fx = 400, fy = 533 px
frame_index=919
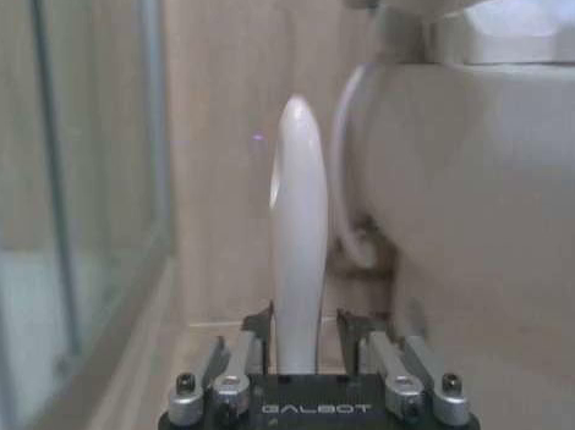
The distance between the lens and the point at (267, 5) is 72.4 centimeters.
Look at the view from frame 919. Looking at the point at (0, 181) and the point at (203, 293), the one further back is the point at (203, 293).
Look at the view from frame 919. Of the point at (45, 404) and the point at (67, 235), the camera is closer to the point at (45, 404).
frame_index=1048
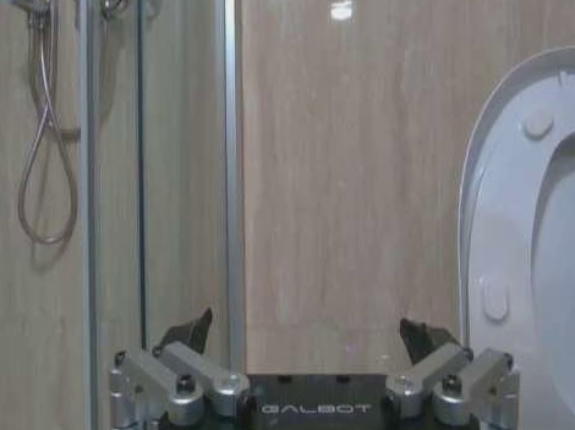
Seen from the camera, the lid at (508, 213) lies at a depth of 53.4 centimeters.
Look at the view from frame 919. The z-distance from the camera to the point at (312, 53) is 74.3 centimeters.
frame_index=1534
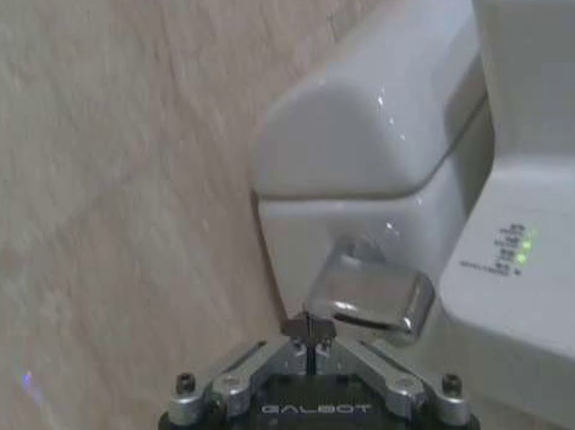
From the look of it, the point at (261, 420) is 12.0 centimeters from the camera.
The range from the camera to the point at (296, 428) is 11.5 centimeters.
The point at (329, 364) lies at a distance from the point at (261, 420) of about 4.3 centimeters.
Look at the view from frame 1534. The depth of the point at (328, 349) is 15.8 centimeters.
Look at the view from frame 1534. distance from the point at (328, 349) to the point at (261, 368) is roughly 3.2 centimeters
